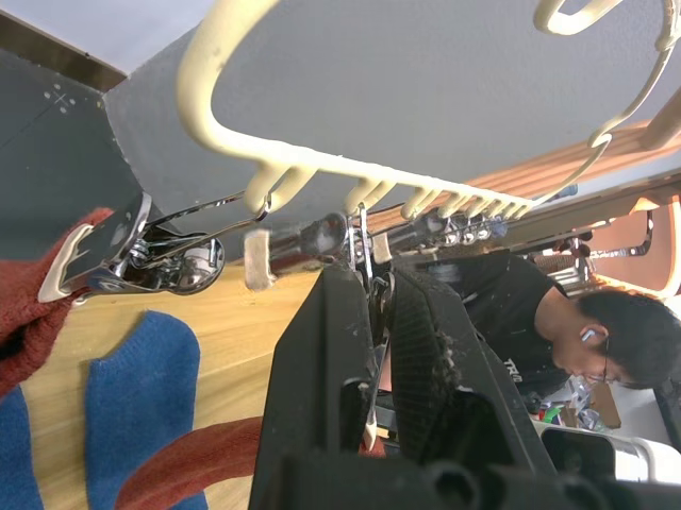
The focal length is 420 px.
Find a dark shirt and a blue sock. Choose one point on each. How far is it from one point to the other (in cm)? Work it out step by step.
Dark shirt: pixel (502, 287), depth ≈ 92.7 cm
Blue sock: pixel (140, 393), depth ≈ 30.3 cm
Offset across the image ≈ 50.4 cm
Depth offset = 92.7 - 30.3 = 62.4 cm
Distance = √(offset across the image² + depth offset²) = √(50.4² + 62.4²) = 80.2 cm
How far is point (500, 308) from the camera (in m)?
0.927
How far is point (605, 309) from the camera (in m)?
0.825
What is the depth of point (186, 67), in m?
0.078
